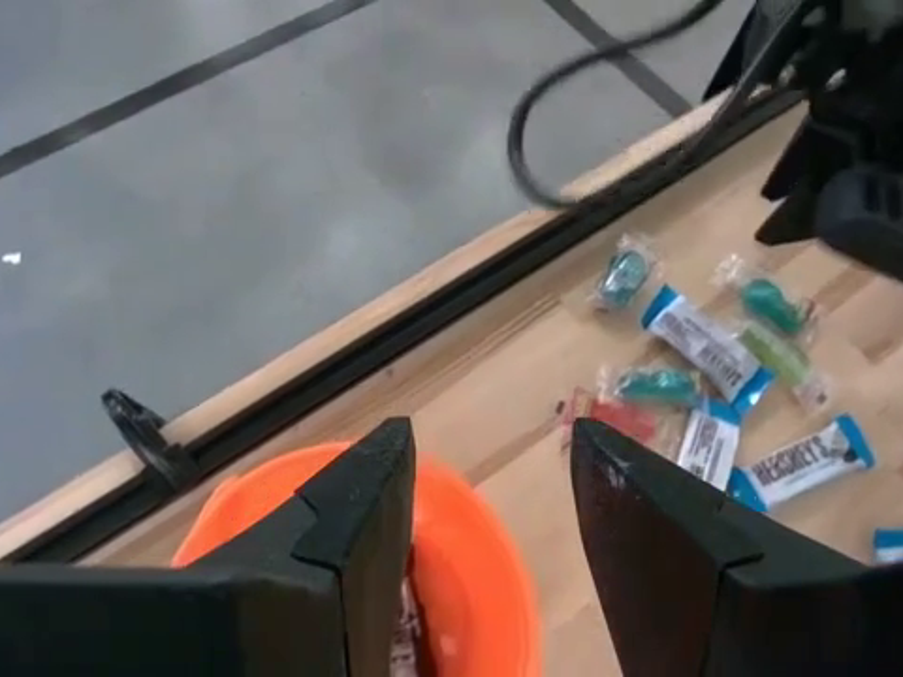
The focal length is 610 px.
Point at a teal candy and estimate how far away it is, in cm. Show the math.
Location: (764, 299)
Edges: (746, 283), (797, 334)
Apparent size = sqrt((797 - 746)^2 + (334 - 283)^2) = 72 px
Real size: about 4.7 cm
Distance = focal length * real size / apparent size = 610 * 4.7 / 72 = 39.8 cm
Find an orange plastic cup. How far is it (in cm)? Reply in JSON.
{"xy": [471, 580], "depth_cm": 25.9}
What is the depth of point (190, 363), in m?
1.33
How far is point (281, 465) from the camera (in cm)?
25.8
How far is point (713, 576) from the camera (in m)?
0.06
